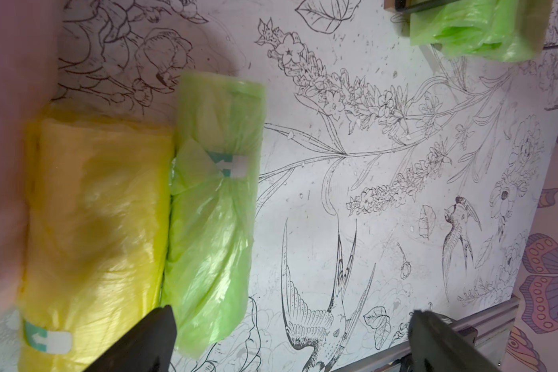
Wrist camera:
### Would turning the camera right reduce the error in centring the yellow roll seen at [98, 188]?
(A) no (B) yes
A

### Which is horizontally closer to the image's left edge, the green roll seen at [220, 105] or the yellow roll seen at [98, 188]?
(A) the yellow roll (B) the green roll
A

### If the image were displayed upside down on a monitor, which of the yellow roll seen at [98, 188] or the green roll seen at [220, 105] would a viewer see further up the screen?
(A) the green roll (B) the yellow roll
B

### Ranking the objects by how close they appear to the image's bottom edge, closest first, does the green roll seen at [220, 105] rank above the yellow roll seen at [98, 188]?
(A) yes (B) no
B

